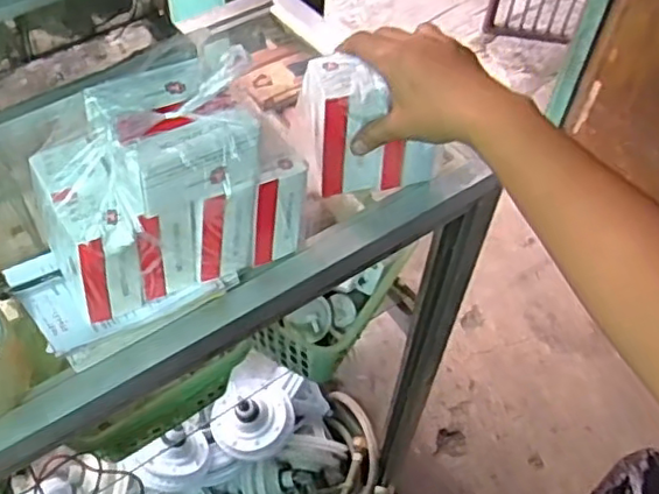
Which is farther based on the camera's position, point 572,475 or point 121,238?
point 572,475

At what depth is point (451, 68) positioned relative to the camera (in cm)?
51.8

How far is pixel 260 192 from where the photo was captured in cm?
50.7

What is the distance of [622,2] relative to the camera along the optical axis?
5.464 ft

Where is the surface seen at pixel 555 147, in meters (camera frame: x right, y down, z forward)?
(0.142, -0.062, 0.454)

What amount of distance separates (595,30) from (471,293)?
0.716 meters

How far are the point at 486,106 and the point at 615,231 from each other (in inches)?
4.89

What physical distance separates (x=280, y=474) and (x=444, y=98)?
952mm

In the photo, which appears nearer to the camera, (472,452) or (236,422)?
(236,422)

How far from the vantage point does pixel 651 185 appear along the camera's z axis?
5.996 ft

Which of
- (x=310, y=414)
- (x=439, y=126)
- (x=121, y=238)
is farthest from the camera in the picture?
(x=310, y=414)

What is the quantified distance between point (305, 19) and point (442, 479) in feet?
3.487

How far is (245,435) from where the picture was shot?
1151 mm

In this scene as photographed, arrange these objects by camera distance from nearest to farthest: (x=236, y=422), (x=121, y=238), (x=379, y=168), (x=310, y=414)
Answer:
(x=121, y=238), (x=379, y=168), (x=236, y=422), (x=310, y=414)

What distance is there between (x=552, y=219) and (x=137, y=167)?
264 millimetres

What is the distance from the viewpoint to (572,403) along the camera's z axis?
1.682 m

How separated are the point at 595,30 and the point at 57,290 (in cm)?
164.8

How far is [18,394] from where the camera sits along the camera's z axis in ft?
1.567

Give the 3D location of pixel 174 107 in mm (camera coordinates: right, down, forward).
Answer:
(-103, -91, 454)

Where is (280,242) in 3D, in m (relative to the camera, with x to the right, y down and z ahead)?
(-0.040, -0.003, 0.557)

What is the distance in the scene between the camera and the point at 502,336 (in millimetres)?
1863

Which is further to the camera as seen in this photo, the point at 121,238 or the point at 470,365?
the point at 470,365

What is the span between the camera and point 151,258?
19.02 inches
